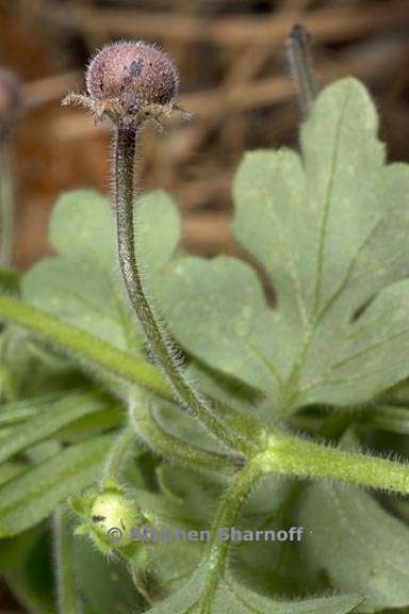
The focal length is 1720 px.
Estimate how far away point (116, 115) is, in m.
0.114
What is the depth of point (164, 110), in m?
0.114
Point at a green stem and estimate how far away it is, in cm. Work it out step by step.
Pixel: (140, 293)
Endpoints: (117, 127), (226, 443)
Size in pixels = sqrt((226 - 117)^2 + (443 - 127)^2) = 334 px
Real size ≈ 2.3 cm
Depth = focal length * real size / size in pixels = 1720 * 2.3 / 334 = 11.8 cm
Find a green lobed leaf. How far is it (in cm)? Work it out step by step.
Pixel: (96, 262)
Endpoints: (62, 318), (153, 192)
Size in pixels = sqrt((153 - 62)^2 + (318 - 192)^2) = 155 px
Real size ≈ 1.4 cm
Depth = focal length * real size / size in pixels = 1720 * 1.4 / 155 = 15.5 cm
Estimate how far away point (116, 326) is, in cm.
15.0
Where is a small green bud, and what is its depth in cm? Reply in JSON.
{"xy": [110, 517], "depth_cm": 11.9}
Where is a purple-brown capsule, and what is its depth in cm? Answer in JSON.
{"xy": [130, 84], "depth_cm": 11.3}
